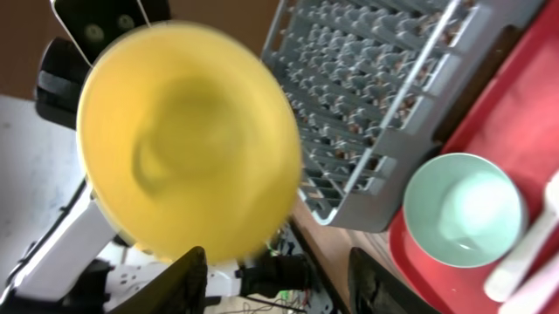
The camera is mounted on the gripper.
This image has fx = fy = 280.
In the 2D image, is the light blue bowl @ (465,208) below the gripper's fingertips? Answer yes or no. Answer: No.
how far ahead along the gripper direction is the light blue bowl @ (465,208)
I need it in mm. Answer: 204 mm from the fingertips.
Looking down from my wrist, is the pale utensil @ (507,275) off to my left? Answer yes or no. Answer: no
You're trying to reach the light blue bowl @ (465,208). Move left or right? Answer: Right for the light blue bowl @ (465,208).
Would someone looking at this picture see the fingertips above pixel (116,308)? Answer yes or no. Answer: Yes.
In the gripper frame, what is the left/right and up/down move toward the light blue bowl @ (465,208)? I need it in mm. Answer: Move 219 mm to the right and 120 mm down.
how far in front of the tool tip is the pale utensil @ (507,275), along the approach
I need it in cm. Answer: 13.4 cm ahead.
